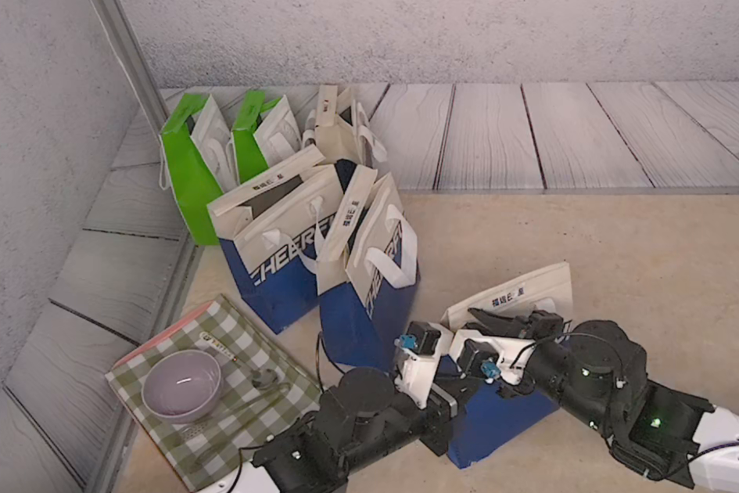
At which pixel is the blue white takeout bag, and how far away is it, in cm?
(271, 230), 87.3 cm
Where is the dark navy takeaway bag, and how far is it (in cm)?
(339, 131), 99.7 cm
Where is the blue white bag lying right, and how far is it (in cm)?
(367, 270), 84.0 cm
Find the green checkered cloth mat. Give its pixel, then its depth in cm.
(220, 383), 88.9 cm
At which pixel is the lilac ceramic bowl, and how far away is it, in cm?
(184, 384), 92.9 cm
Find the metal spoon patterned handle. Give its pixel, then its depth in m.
(263, 378), 0.951 m
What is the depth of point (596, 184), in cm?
126.8
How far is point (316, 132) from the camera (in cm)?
97.4
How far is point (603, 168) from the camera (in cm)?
123.4
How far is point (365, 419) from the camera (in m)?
0.576
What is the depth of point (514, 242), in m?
1.170
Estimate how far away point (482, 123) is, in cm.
114.9
